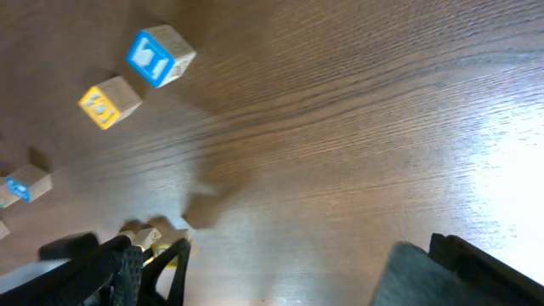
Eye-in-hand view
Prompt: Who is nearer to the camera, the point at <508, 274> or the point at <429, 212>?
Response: the point at <508, 274>

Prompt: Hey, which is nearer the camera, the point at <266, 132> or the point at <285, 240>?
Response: the point at <266, 132>

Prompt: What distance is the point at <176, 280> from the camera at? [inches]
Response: 11.1 inches

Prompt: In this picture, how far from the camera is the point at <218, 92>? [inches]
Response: 9.0 inches

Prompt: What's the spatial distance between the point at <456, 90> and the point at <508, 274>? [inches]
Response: 6.0 inches

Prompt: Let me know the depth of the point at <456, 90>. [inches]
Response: 7.1 inches

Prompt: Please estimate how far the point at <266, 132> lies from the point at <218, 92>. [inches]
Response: 2.0 inches

